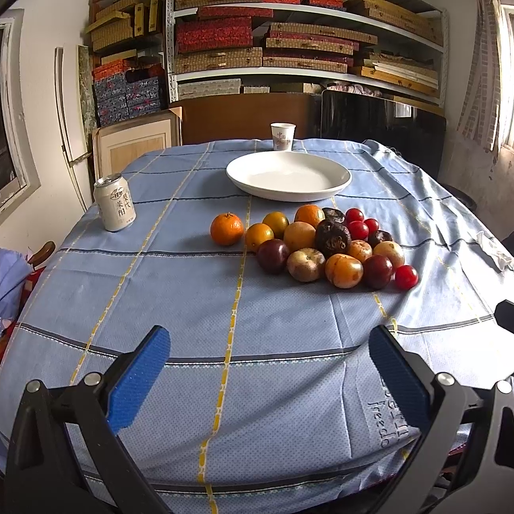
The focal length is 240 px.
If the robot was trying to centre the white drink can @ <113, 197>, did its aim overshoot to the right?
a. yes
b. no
a.
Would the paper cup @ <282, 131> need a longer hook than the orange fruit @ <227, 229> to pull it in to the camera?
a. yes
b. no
a.
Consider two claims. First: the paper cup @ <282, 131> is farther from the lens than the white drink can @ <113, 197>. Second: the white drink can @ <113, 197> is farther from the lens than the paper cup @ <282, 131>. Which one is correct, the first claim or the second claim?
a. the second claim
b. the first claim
b.
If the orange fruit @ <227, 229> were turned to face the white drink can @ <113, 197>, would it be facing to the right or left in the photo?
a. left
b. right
a.
